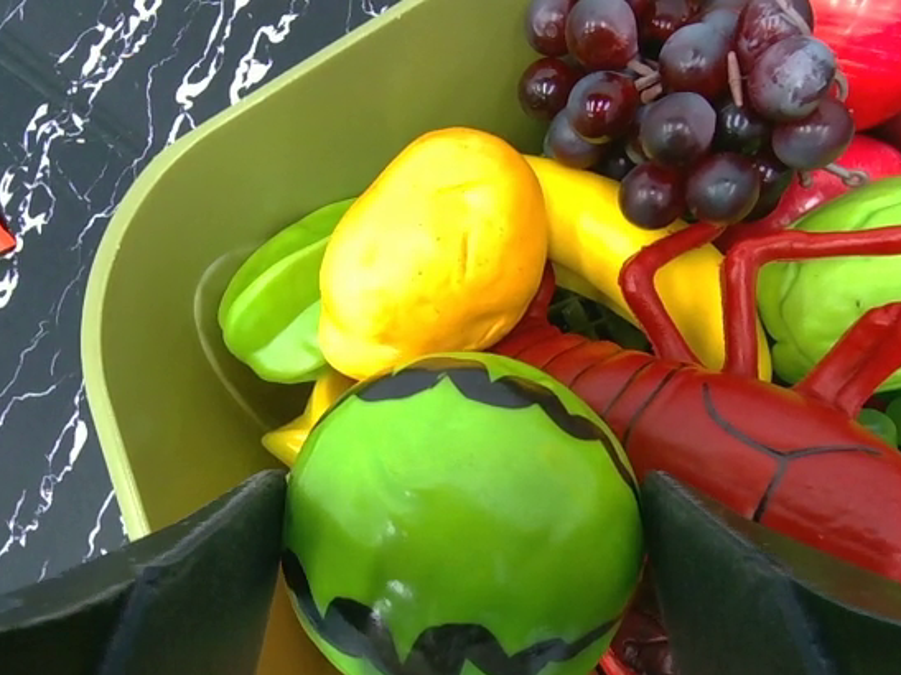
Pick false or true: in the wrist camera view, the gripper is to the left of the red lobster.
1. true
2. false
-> 1.
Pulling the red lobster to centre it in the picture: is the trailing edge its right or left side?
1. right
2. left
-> 1.
